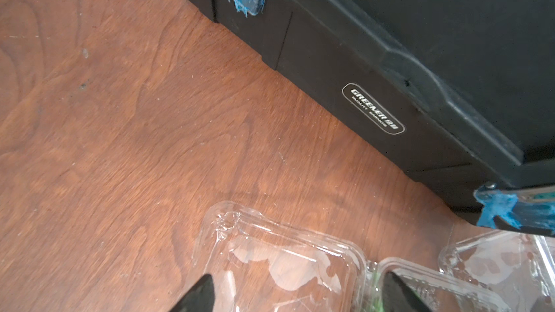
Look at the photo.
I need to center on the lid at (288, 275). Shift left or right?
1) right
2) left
2)
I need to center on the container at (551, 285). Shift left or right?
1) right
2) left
1)
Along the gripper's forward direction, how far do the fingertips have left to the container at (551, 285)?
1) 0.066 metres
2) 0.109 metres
2)
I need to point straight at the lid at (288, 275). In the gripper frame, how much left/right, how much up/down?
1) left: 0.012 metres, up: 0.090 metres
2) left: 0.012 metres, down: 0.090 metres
2)
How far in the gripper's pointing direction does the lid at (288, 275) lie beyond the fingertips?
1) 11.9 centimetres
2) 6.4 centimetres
2)
